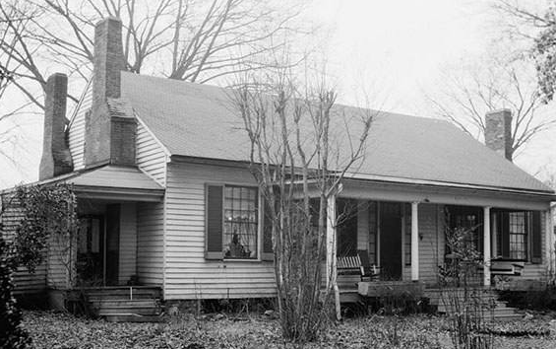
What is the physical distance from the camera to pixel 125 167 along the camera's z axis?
60.9 ft

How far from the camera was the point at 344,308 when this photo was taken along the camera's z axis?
17871mm

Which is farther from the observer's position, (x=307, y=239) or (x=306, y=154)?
(x=306, y=154)

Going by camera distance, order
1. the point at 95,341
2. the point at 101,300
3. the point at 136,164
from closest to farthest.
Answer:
1. the point at 95,341
2. the point at 101,300
3. the point at 136,164

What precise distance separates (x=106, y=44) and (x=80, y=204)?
4.20 m

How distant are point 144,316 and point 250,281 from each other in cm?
352

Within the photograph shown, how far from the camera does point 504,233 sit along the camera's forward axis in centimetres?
2389

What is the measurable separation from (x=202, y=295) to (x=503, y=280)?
28.3 feet

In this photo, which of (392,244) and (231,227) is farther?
(392,244)

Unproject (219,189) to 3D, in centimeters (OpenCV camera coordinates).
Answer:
(-137, 36, 1786)

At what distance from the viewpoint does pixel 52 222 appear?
632 inches

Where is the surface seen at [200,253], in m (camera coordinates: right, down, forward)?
(-1.81, 1.85, 17.62)

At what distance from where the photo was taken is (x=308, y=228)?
12.0 meters

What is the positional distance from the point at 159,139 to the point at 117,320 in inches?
176

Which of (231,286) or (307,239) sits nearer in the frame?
(307,239)

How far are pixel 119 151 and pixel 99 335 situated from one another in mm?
7126

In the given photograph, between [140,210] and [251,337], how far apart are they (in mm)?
7080

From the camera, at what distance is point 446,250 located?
22428 millimetres

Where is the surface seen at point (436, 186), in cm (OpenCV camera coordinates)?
(404, 31, 1939)

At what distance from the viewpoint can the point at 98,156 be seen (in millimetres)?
19280

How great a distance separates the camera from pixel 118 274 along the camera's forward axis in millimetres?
18304

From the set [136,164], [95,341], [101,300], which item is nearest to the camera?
[95,341]

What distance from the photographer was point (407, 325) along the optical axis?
49.5 feet
